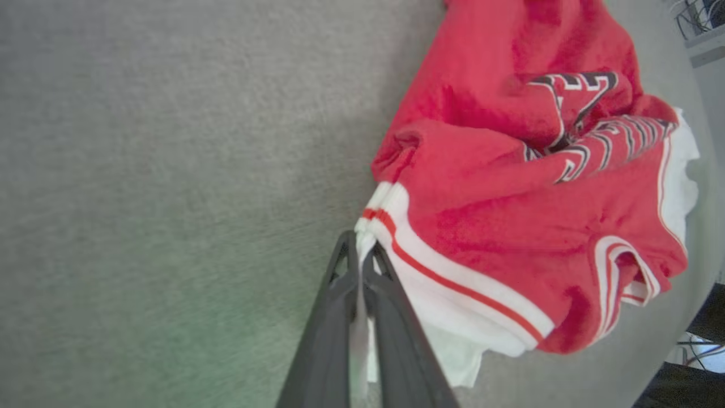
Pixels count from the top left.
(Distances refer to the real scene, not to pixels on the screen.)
The spot at pixel <166, 94> to the spot at pixel <119, 233>, how far?
7.0 cm
The spot at pixel <277, 20> is how far from the camera?
16.2 cm
Is distance camera to the spot at pixel <123, 310> smaller than 30 cm? Return a boolean.
True
What's the length of the vector from the spot at pixel <297, 273> to the spot at pixel <277, 20>?
14.6 cm
How far does the camera sit from the spot at pixel <297, 273>?
14.5 cm
Give me the depth of the spot at pixel <166, 94>.
13.8 cm
Estimate the camera's range to the spot at pixel <187, 274>.
13.0 cm
